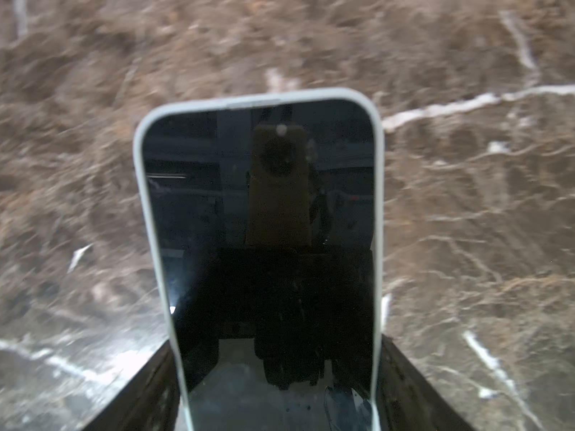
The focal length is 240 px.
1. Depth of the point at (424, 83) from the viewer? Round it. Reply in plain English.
About 5 inches from the camera.
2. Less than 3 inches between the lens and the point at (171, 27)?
No
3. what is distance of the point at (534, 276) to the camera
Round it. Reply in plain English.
Its depth is about 6 inches.
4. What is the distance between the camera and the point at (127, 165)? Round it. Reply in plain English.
Estimated at 5 inches.
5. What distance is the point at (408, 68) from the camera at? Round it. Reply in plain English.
Estimated at 5 inches.
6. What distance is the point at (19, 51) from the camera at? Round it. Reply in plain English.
About 4 inches.
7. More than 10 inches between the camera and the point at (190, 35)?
No
